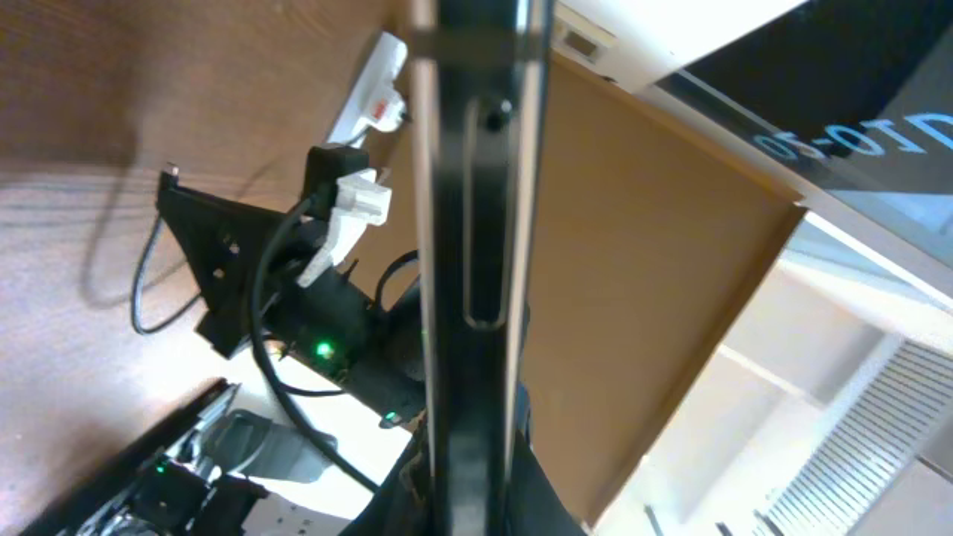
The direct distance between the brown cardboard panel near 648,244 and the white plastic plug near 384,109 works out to 62.2 cm.
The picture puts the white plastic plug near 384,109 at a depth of 57.2 cm.
